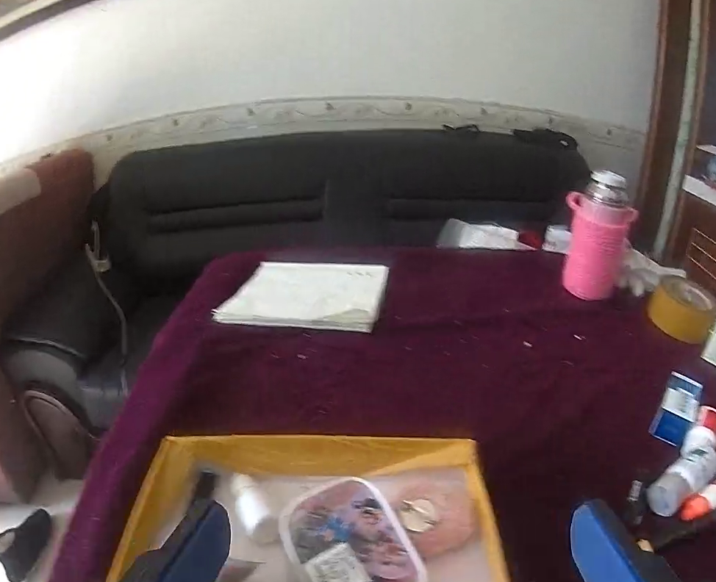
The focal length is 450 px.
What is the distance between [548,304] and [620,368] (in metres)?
0.149

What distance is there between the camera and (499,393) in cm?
39.9

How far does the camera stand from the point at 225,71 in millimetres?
1481

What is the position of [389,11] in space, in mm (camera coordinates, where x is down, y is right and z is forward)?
(-1044, 87, 1431)

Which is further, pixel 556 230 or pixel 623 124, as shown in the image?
pixel 623 124

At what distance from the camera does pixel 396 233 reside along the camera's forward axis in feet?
4.686

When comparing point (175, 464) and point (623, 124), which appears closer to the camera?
point (175, 464)

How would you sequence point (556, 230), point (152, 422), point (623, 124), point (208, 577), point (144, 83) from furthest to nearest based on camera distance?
point (623, 124) → point (144, 83) → point (556, 230) → point (152, 422) → point (208, 577)

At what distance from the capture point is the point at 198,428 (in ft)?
1.164

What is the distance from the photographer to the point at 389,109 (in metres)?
1.593

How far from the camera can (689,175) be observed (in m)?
1.205

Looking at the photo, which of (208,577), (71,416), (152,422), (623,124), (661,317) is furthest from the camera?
(623,124)

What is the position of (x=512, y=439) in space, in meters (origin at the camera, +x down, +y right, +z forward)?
(0.121, 0.128, 0.343)

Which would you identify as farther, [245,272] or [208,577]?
[245,272]

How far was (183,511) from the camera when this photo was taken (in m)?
0.261

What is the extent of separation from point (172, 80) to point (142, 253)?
67.4cm

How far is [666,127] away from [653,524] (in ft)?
5.563

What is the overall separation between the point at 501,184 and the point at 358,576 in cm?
148.6

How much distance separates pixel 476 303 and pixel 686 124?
58.20 inches

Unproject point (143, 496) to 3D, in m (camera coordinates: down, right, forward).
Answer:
(0.124, -0.142, 0.245)

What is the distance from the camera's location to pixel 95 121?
1479 millimetres

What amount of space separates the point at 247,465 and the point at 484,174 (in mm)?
1403

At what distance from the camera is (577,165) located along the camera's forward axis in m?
1.491
